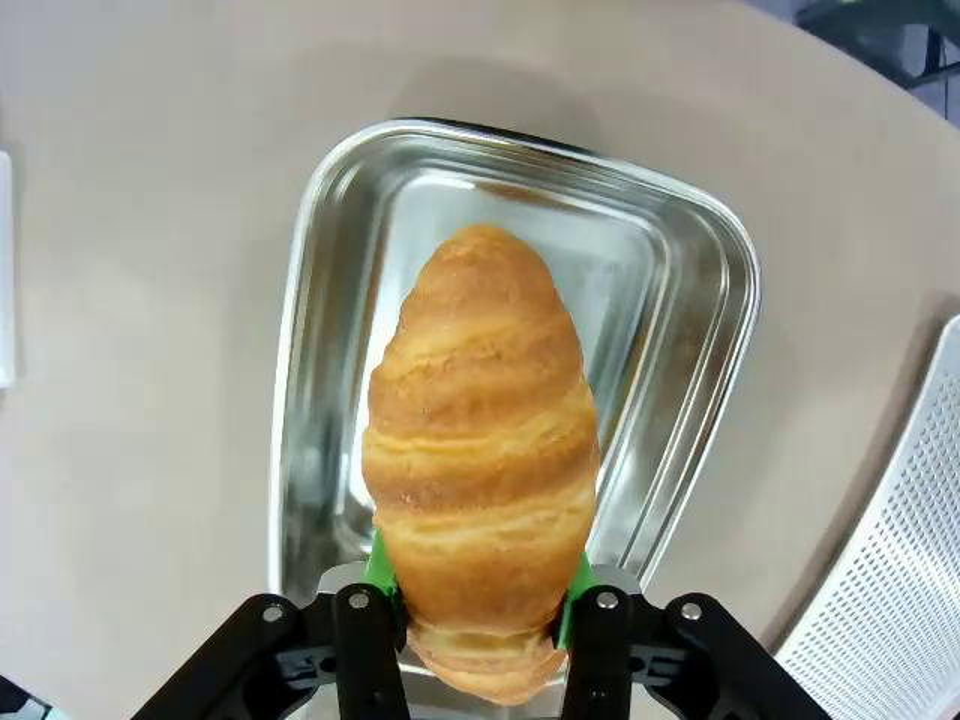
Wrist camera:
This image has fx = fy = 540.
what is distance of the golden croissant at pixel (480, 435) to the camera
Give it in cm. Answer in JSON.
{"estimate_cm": 10.2}

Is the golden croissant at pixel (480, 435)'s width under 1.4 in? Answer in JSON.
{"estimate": false}

